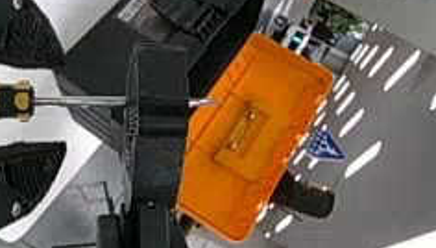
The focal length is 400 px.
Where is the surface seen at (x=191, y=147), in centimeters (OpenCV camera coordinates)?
(-4.7, 3.9, 69.1)

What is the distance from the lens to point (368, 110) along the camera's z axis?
7761 millimetres

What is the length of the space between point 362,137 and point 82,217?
5.285m

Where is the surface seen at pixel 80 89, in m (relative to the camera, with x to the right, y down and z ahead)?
(-0.168, -0.042, 0.478)

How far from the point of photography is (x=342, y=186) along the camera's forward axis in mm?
6903

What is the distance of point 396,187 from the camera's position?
5.012 m

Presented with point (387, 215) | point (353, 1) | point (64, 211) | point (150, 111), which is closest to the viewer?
point (150, 111)

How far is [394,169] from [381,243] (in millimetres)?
1123

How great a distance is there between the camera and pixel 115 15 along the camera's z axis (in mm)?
528

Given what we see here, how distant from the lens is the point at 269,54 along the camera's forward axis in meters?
0.789

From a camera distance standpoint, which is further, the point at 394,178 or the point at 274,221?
the point at 274,221

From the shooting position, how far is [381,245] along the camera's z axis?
4588 mm

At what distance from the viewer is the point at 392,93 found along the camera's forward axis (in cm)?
705.0

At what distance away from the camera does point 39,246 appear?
3084 millimetres

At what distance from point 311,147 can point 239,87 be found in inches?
190.02

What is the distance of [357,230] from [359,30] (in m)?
6.515

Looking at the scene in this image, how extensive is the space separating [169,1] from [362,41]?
432.41 inches

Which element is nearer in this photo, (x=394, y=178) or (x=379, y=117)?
(x=394, y=178)

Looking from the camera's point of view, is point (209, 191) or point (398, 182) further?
point (398, 182)

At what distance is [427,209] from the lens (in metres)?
4.080

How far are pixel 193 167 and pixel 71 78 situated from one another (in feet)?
0.887

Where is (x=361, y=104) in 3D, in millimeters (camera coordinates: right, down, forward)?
(2900, -407, 8351)

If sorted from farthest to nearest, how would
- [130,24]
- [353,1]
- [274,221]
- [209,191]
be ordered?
[274,221]
[353,1]
[209,191]
[130,24]
